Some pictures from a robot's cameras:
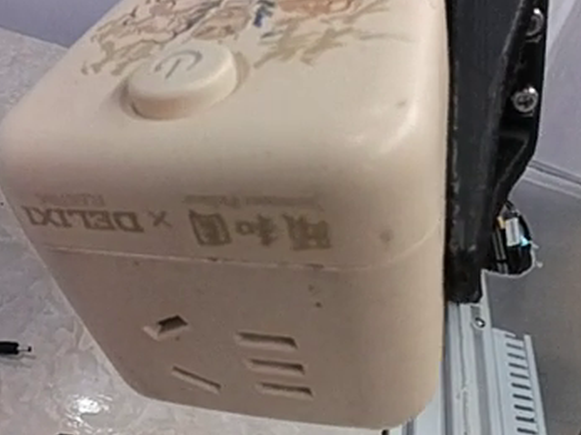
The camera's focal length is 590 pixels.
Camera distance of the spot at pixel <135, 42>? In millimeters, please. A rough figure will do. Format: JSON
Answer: {"answer_mm": 77}
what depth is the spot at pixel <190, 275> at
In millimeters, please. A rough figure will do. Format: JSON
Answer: {"answer_mm": 69}
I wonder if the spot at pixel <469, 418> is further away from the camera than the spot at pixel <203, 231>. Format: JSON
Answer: {"answer": true}
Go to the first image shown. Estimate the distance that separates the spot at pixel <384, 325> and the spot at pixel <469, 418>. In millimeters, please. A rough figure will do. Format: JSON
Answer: {"answer_mm": 376}
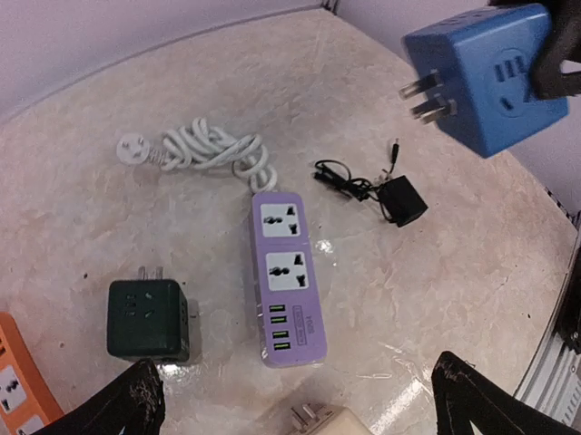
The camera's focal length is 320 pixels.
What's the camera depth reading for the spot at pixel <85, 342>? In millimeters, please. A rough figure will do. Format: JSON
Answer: {"answer_mm": 233}
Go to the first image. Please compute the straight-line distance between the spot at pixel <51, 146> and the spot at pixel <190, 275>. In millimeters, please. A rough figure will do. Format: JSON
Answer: {"answer_mm": 22}
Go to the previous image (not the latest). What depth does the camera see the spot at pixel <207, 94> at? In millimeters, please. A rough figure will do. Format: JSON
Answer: {"answer_mm": 61}
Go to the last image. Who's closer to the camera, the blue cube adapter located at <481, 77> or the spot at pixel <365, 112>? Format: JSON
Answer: {"answer": "blue cube adapter located at <481, 77>"}
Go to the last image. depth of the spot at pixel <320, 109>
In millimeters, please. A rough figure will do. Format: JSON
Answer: {"answer_mm": 427}
